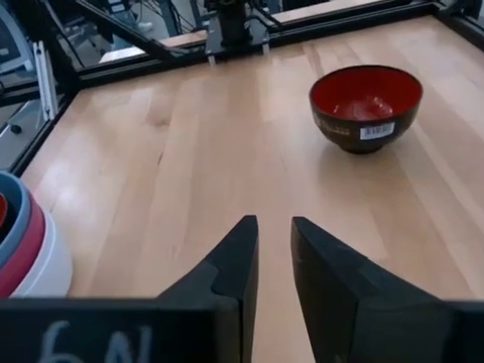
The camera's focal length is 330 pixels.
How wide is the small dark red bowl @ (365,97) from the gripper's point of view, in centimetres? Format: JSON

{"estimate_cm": 11.1}

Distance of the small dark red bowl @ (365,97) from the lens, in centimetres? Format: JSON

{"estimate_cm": 39.2}

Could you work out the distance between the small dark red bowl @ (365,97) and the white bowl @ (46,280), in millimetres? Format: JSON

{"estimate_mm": 384}

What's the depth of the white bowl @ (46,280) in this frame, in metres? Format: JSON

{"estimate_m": 0.267}

